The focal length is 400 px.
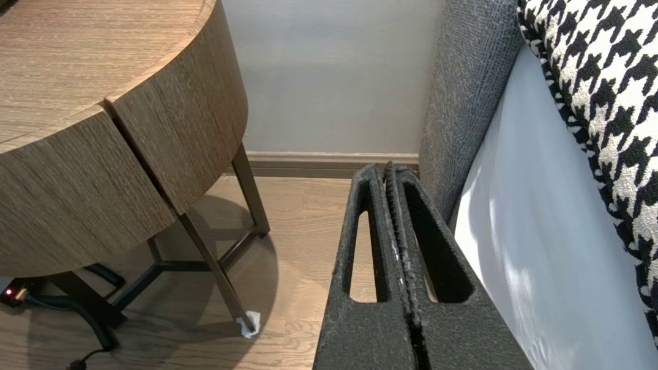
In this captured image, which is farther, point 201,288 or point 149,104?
point 201,288

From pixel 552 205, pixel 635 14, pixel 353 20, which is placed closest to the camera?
pixel 635 14

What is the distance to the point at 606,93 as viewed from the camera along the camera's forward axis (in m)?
0.179

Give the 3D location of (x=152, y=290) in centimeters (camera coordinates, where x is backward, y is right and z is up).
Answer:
(-79.8, -36.1, -21.5)

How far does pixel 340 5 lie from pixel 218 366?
0.648 meters

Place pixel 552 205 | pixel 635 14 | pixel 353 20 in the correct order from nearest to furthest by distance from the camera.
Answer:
pixel 635 14, pixel 552 205, pixel 353 20

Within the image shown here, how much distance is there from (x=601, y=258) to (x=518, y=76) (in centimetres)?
18.2

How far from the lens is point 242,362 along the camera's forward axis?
70.3 cm

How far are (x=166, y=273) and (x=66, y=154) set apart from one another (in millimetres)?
590

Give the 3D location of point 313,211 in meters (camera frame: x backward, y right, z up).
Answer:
(-0.899, -0.038, -0.061)

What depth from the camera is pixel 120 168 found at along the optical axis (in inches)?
12.71

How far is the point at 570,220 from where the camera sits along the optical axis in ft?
0.755

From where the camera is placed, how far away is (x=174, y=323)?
75.3 centimetres

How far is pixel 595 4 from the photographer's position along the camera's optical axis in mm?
192

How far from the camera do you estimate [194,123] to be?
0.358 m

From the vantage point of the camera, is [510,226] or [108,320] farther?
[108,320]

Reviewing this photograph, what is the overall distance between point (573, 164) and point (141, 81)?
298 mm

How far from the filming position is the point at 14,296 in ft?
2.554

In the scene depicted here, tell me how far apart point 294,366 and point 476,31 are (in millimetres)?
609

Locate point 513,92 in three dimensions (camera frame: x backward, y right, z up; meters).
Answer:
(-0.337, 0.157, 0.079)

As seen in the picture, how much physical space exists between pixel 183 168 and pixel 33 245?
0.452 ft

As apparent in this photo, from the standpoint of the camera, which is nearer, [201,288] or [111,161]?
[111,161]

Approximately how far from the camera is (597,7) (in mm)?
191
